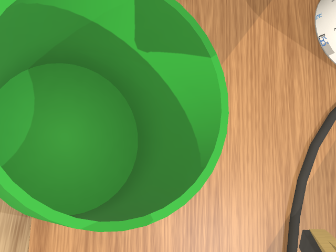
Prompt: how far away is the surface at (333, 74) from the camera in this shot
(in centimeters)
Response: Estimated at 30.0 cm.

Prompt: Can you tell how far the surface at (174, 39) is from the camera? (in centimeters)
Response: About 15.7 cm.

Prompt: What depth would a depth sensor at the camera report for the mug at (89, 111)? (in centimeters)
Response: That's 21.5 cm.

